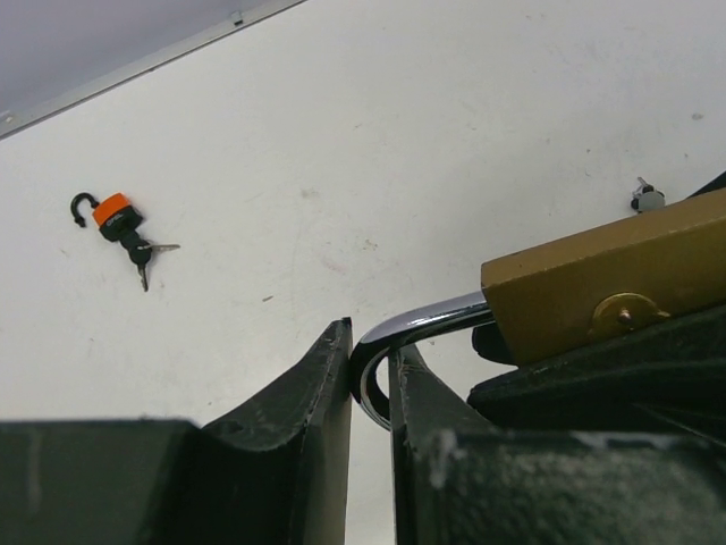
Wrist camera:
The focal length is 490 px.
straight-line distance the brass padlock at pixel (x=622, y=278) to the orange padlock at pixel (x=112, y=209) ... 59.2 cm
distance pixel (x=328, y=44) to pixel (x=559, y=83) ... 29.1 cm
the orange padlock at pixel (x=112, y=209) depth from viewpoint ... 57.6 cm
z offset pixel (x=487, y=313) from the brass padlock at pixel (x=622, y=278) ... 2.4 cm
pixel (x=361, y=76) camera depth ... 60.9 cm
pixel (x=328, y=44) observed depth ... 62.9 cm
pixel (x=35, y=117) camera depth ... 66.2 cm
